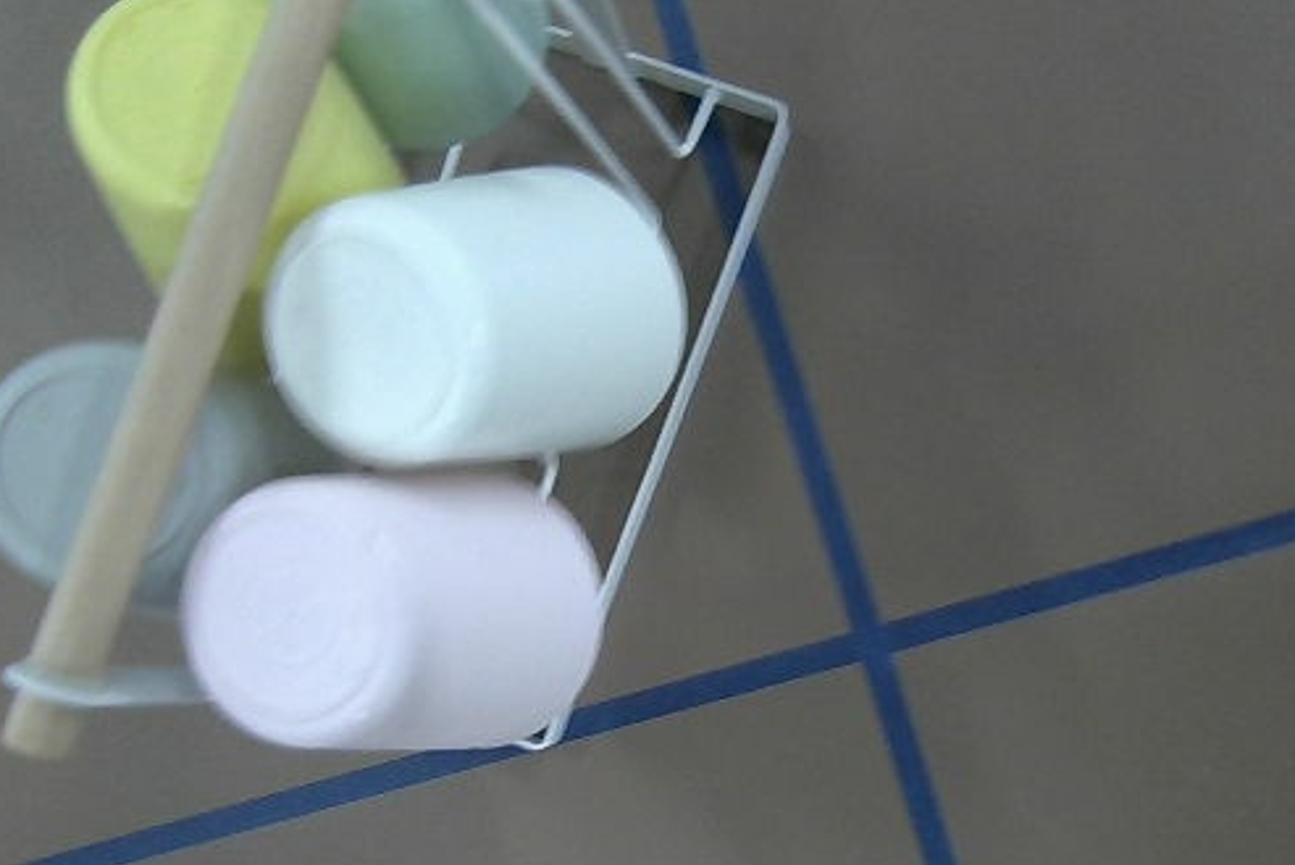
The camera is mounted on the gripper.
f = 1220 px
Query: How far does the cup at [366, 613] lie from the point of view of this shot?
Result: 0.226 meters
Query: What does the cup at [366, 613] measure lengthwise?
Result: 0.082 meters
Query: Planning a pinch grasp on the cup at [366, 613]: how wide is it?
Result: 0.052 meters
